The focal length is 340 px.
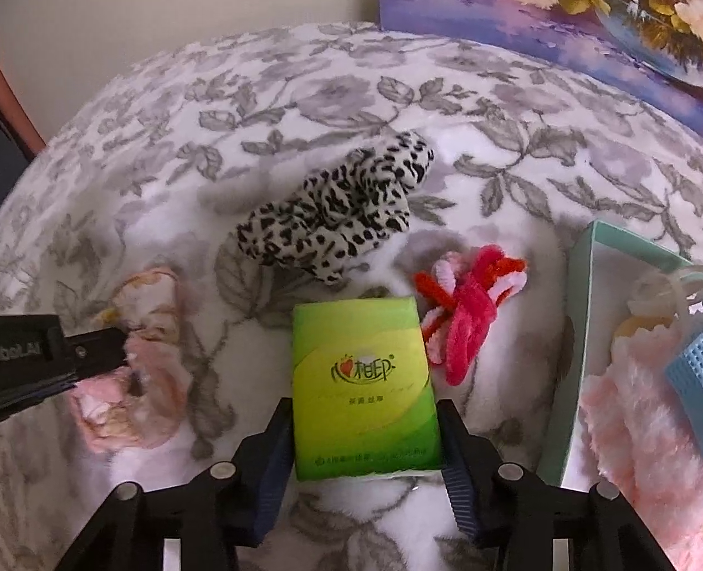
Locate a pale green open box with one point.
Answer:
(586, 348)

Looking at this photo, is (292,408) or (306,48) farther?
(306,48)

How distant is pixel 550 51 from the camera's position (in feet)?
0.817

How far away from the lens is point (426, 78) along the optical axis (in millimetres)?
240

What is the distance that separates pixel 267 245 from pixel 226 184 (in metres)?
0.081

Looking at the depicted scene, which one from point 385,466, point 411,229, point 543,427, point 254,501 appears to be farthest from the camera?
point 411,229

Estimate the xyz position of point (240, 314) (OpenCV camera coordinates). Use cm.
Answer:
(-5.3, 1.3, 15.6)

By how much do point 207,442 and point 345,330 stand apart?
0.268 feet

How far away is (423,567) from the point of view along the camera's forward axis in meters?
0.095

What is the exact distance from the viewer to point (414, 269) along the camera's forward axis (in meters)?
0.156

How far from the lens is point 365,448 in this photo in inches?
3.67

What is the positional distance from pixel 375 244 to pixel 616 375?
115 mm

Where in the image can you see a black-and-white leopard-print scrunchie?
(340, 215)

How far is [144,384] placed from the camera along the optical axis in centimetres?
12.2

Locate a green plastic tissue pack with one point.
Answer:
[365, 386]

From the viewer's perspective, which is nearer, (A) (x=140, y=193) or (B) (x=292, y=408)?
(B) (x=292, y=408)

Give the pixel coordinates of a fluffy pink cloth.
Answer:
[645, 453]

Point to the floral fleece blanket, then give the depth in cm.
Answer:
(190, 159), 22.5 cm

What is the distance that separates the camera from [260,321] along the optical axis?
15.3cm

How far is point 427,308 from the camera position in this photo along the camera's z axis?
0.141 meters

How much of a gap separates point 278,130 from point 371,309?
170 millimetres

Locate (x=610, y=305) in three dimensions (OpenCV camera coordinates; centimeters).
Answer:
(12.5, 0.7, 13.0)
